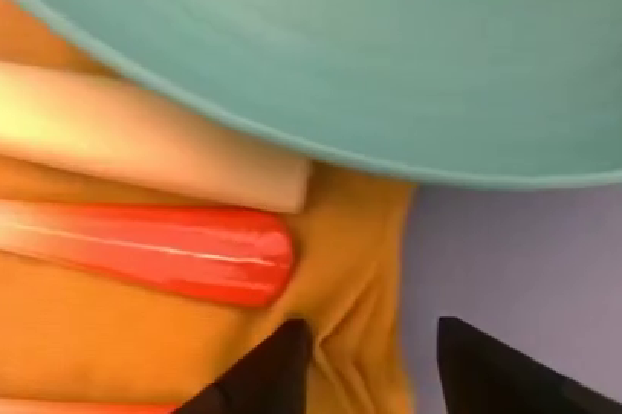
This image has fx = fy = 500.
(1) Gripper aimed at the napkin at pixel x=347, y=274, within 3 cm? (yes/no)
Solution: yes
